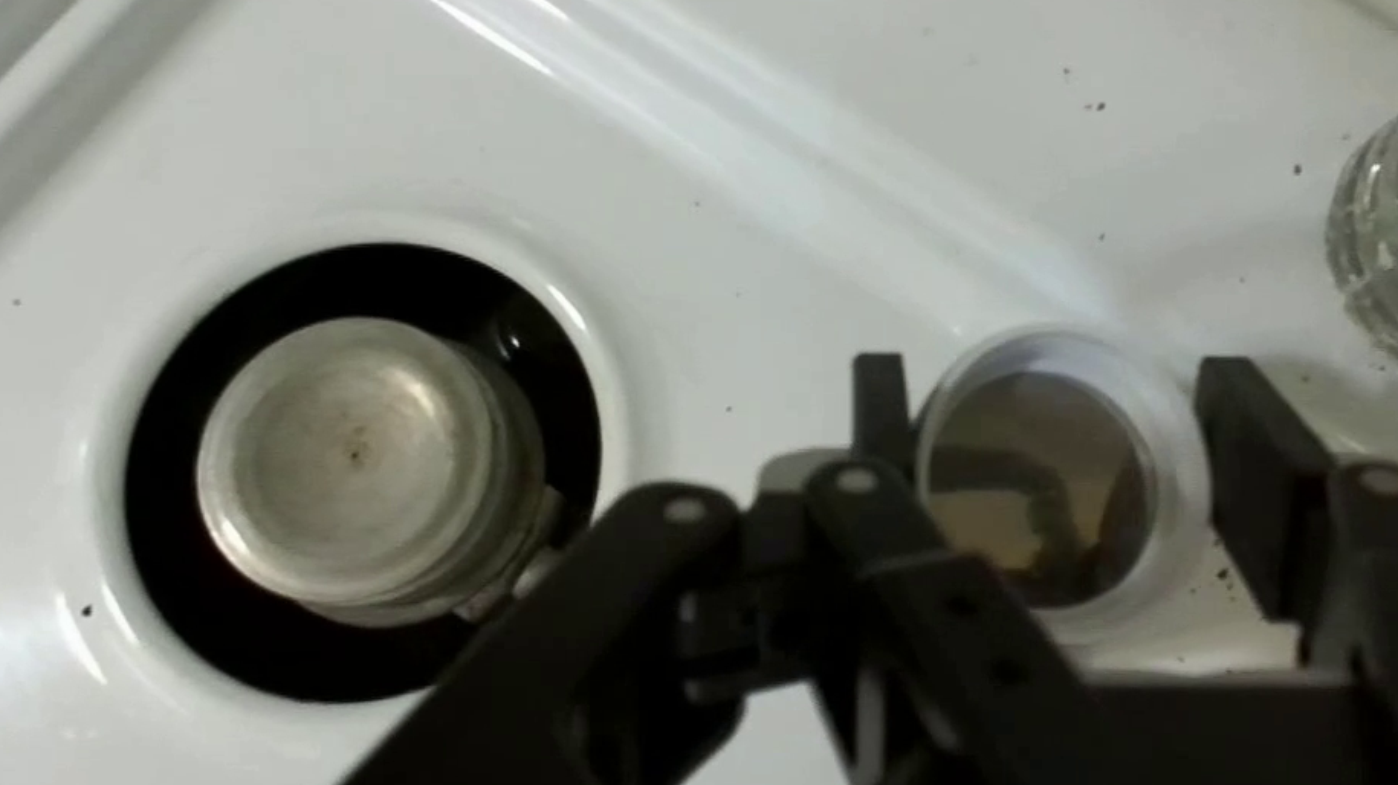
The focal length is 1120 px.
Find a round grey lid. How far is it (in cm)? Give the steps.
Position in the image: (362, 457)
Endpoints: (288, 598), (424, 333)
Size in pixels = √((424 - 288)² + (598 - 333)²) = 298 px
True size ≈ 5.9 cm
Depth = focal length · true size / size in pixels = 1120 · 5.9 / 298 = 22.2 cm
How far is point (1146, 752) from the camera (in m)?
0.081
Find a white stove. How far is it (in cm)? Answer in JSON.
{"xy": [749, 41], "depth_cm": 27.5}
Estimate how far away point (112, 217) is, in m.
0.257
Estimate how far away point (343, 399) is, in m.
0.235
